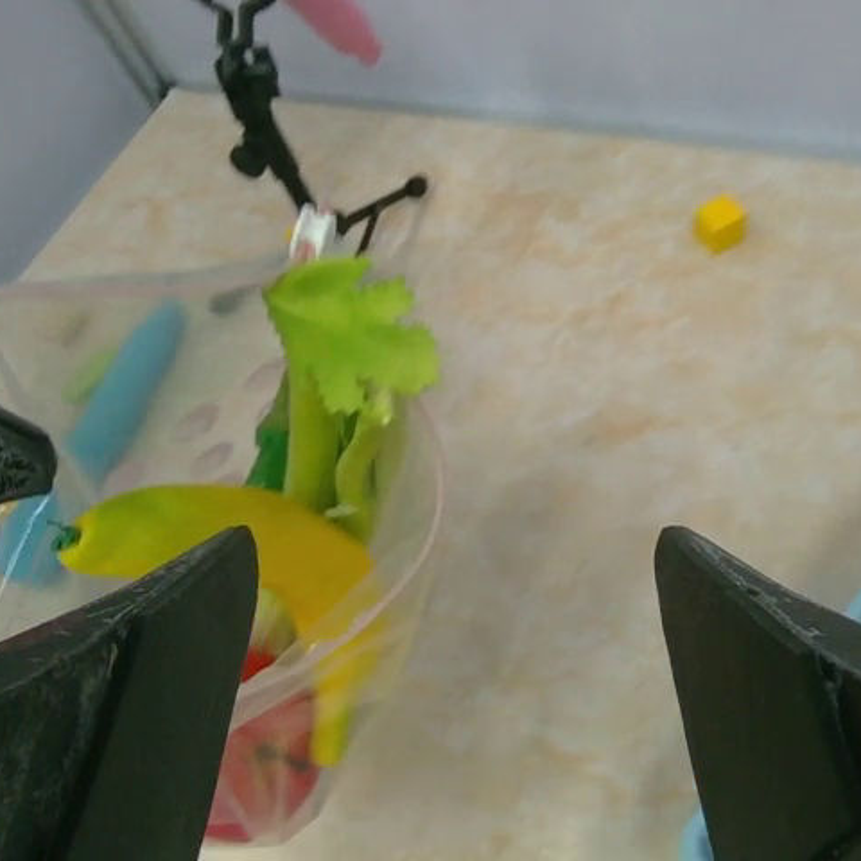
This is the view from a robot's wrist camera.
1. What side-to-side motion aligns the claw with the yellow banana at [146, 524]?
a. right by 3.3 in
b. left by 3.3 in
b
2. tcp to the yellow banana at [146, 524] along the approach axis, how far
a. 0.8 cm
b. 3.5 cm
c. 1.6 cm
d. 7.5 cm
b
